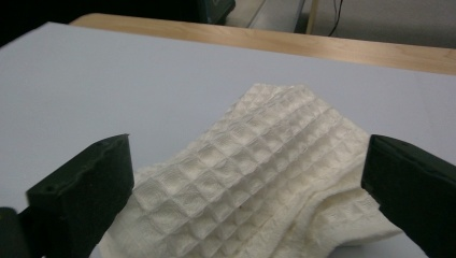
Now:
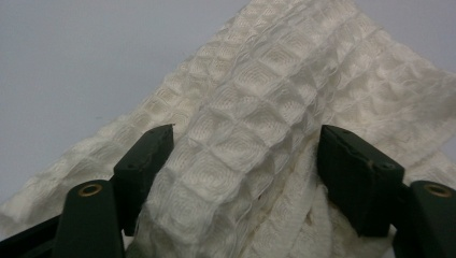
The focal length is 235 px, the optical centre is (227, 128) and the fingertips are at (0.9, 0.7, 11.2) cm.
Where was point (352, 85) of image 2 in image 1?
[318, 142]
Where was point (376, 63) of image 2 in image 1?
[333, 129]
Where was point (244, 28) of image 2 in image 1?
[242, 110]
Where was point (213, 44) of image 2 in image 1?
[222, 121]
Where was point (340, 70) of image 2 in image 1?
[304, 132]
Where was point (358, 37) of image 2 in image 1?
[317, 112]
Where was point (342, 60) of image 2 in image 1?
[304, 127]
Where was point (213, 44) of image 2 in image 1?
[222, 121]
